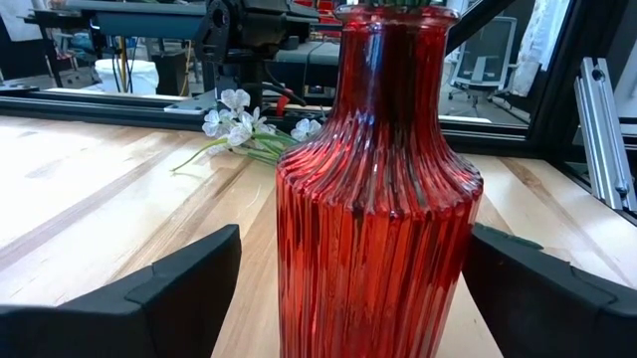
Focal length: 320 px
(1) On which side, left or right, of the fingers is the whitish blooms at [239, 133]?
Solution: left
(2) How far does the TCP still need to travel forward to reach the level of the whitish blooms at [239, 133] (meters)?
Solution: 0.19
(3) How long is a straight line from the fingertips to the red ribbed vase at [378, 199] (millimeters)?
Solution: 41
